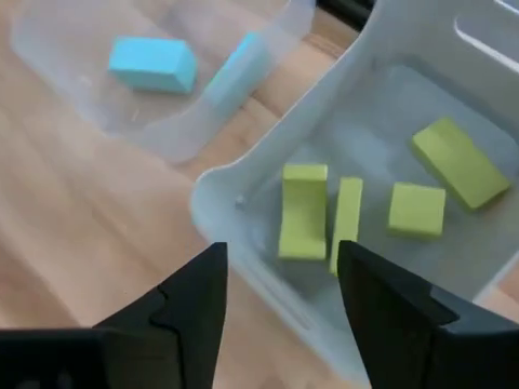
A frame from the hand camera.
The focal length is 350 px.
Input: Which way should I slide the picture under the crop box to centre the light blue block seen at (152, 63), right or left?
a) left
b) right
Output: b
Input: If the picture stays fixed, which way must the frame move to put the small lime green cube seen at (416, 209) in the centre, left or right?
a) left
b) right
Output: b
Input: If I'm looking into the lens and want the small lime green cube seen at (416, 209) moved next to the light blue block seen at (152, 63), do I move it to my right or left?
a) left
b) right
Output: b
